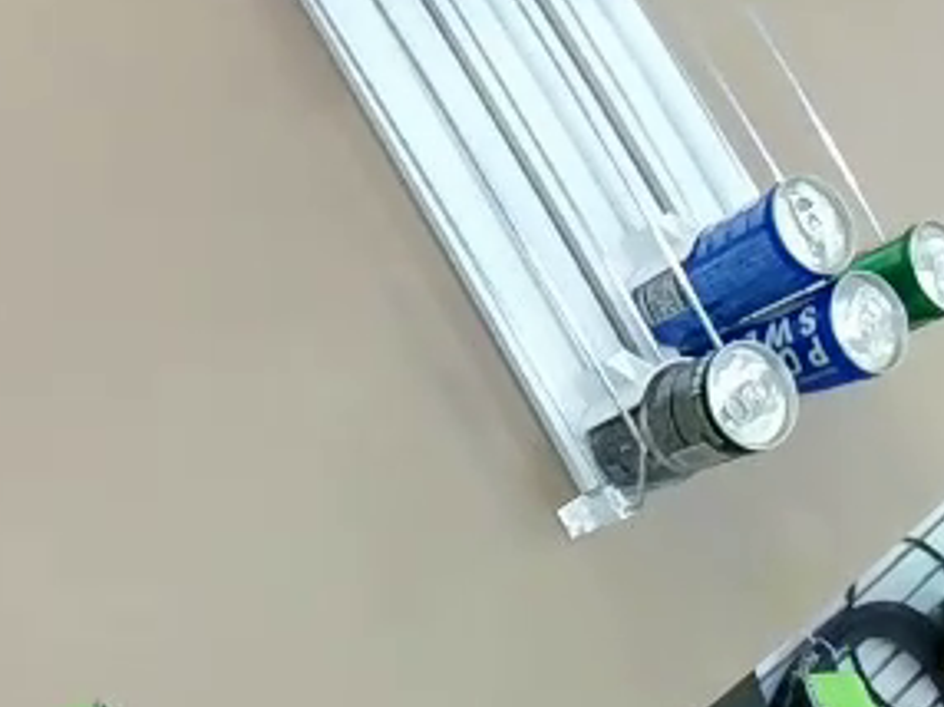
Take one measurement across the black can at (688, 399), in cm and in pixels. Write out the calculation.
Physical size: about 5.2 cm
Edge pixels: (676, 360), (708, 465)
Size in the image = sqrt((708 - 676)^2 + (465 - 360)^2) = 110 px
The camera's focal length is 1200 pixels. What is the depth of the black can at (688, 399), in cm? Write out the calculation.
Depth = focal length * physical size / size in the image = 1200 * 5.2 / 110 = 56.7 cm
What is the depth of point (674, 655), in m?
0.63
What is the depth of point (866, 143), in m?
0.78
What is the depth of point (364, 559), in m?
0.58
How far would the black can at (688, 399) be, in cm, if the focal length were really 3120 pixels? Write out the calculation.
Depth = focal length * physical size / size in the image = 3120 * 5.2 / 110 = 147.5 cm
